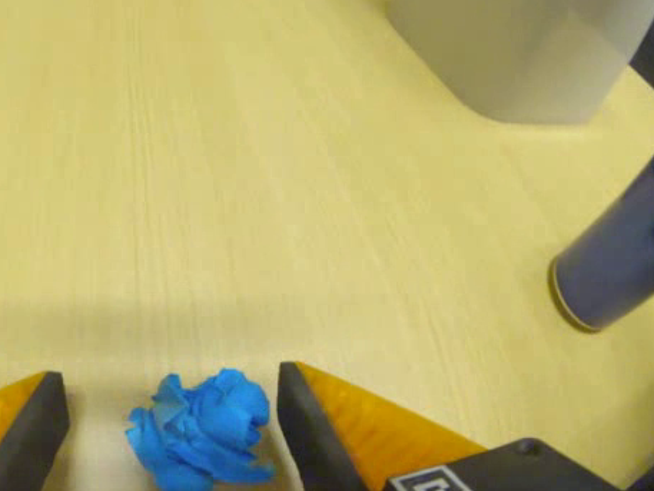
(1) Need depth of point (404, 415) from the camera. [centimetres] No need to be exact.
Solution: 13 centimetres
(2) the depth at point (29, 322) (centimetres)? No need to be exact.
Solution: 19 centimetres
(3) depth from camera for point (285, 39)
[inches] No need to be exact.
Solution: 15 inches
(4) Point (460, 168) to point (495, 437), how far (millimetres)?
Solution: 217 millimetres
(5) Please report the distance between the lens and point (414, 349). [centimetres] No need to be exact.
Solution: 25 centimetres
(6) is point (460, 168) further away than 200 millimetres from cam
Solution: yes
